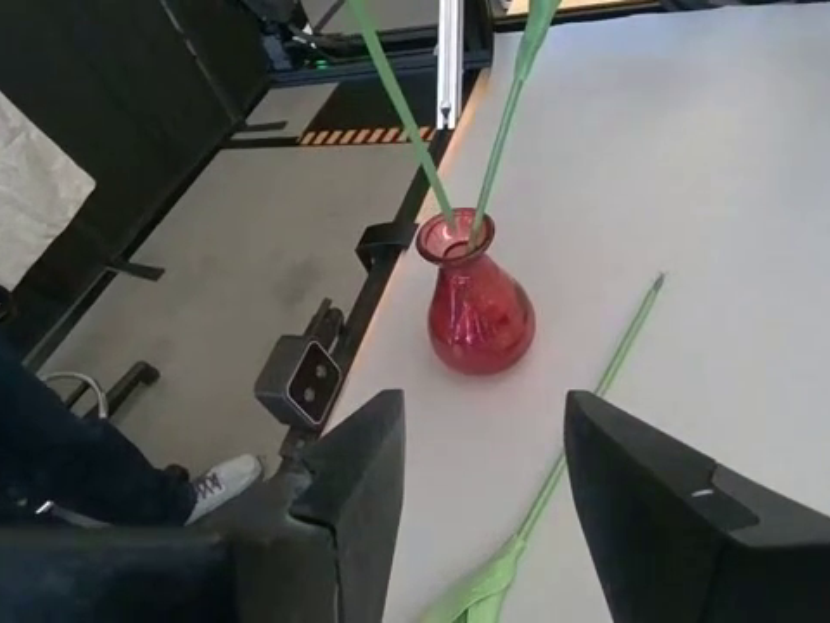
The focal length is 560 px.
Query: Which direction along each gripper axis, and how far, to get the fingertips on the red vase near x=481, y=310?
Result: 1.5 cm to the right, then 5.8 cm down, then 21.7 cm forward
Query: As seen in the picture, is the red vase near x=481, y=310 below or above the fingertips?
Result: above
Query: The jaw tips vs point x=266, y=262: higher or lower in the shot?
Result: lower
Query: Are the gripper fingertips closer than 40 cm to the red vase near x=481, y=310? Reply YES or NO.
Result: YES
